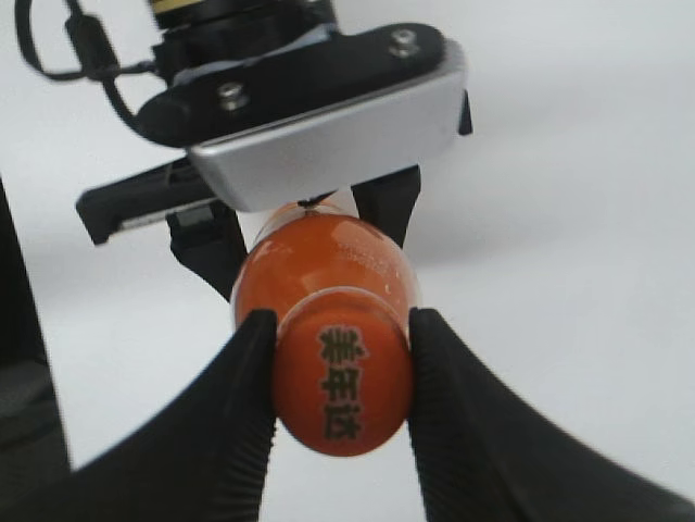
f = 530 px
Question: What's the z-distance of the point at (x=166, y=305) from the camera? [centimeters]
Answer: Close to 32.9 cm.

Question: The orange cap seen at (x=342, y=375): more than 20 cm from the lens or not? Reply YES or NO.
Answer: NO.

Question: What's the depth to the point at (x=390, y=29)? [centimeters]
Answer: Roughly 13.8 cm from the viewpoint.

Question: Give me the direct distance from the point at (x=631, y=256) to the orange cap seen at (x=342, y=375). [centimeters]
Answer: I get 32.9 cm.

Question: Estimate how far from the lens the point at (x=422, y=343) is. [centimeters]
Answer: It's roughly 10.1 cm from the lens.

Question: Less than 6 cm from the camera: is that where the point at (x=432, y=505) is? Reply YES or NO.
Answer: NO.

